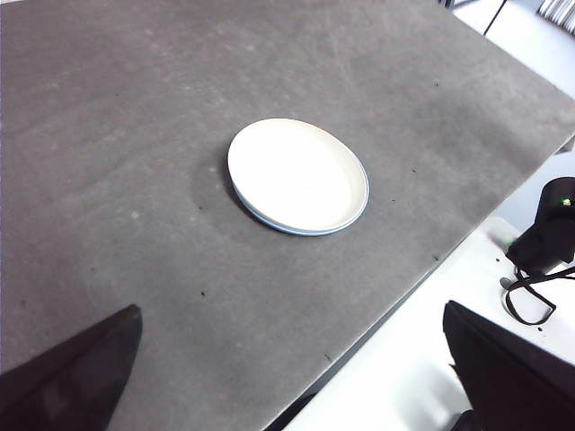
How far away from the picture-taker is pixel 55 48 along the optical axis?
0.648 metres

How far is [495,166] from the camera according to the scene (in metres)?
0.713

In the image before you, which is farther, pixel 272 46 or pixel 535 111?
pixel 535 111

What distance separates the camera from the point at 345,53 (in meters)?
0.815

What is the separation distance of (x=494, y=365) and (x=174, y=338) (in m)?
0.393

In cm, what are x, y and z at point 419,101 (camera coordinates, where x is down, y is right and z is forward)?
(-21.6, 23.6, 77.3)

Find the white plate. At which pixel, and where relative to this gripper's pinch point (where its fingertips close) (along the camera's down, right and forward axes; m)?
(296, 175), offset (-0.088, 0.003, 0.465)

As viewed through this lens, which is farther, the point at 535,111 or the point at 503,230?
the point at 535,111

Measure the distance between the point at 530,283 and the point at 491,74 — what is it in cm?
52.7

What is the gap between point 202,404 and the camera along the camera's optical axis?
404 millimetres

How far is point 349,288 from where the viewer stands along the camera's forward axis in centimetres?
51.4

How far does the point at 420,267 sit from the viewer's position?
0.555 meters

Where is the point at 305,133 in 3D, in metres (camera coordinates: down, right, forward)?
(-0.128, 0.018, 0.628)

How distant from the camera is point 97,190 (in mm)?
516

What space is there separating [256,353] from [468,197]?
1.384 feet

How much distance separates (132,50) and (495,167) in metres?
0.648

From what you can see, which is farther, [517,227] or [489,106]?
[489,106]

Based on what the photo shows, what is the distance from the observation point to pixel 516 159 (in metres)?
0.735

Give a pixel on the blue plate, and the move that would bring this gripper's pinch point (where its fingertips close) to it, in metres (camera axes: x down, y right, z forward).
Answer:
[361, 209], offset (-0.038, 0.091, 0.434)
